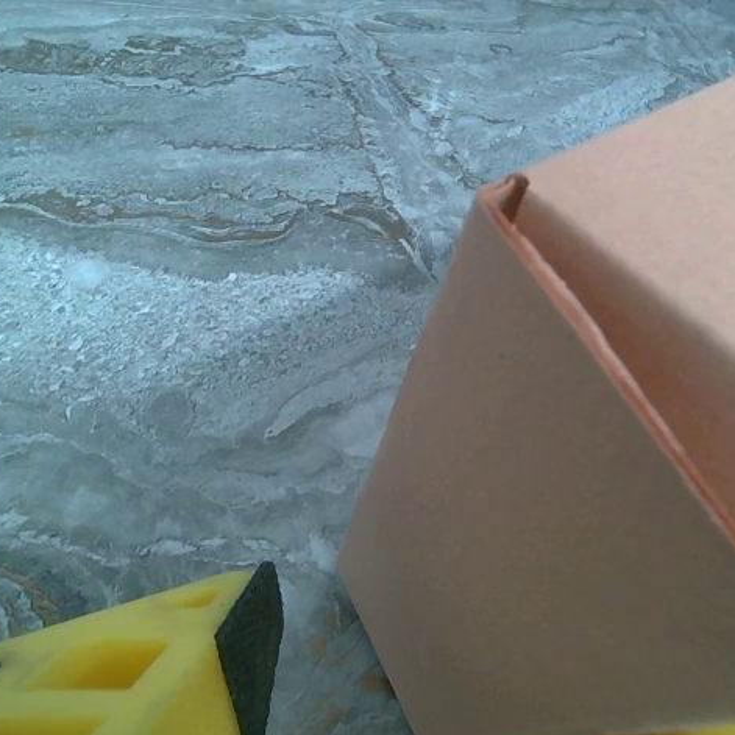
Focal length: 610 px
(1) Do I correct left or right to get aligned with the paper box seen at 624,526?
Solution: right
